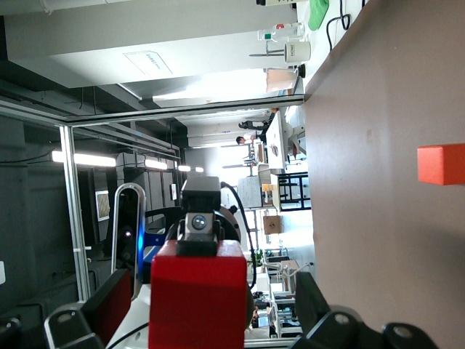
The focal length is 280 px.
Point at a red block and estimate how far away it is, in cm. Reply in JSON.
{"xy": [441, 163], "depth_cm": 34.5}
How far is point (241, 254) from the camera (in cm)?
15.7
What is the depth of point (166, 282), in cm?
14.4
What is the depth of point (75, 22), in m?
2.58
